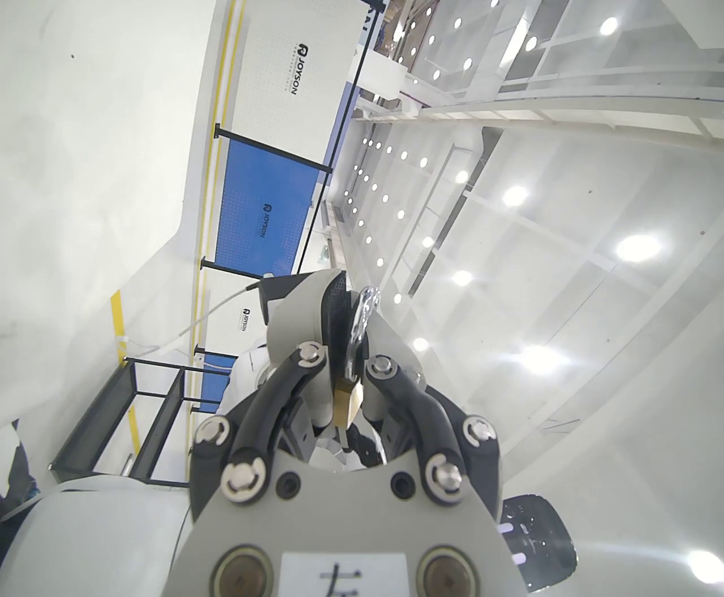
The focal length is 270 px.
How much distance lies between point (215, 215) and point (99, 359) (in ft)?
6.317

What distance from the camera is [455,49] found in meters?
9.204

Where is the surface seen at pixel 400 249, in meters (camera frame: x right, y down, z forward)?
(1.785, -1.806, 9.919)

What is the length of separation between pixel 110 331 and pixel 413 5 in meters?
14.947

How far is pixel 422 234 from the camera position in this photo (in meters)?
9.535

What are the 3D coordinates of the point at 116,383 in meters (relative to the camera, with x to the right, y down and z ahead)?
(-1.603, 0.578, 1.757)

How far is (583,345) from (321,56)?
7.093 m

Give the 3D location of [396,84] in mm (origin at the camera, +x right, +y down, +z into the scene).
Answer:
(1486, -7122, 8725)

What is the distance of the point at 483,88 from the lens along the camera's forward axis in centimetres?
809.6

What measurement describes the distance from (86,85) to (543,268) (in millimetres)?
8132

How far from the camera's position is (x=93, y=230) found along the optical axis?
0.920ft

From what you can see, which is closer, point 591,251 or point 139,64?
point 139,64

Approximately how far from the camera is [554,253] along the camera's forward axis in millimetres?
6430

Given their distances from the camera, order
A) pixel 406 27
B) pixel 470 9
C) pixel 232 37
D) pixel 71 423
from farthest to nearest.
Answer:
pixel 406 27
pixel 470 9
pixel 232 37
pixel 71 423

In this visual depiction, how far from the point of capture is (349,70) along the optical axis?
2.340 metres

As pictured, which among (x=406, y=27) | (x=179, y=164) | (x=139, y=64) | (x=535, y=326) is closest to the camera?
(x=139, y=64)

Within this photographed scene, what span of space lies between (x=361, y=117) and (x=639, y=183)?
31.555 feet

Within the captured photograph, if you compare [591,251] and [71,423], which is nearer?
[71,423]

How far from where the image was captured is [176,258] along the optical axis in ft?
8.188

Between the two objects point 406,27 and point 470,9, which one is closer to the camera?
point 470,9

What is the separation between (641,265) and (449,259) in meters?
4.602

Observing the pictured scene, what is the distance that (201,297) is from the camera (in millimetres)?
3583

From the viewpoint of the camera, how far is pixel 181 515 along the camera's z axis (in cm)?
37.0
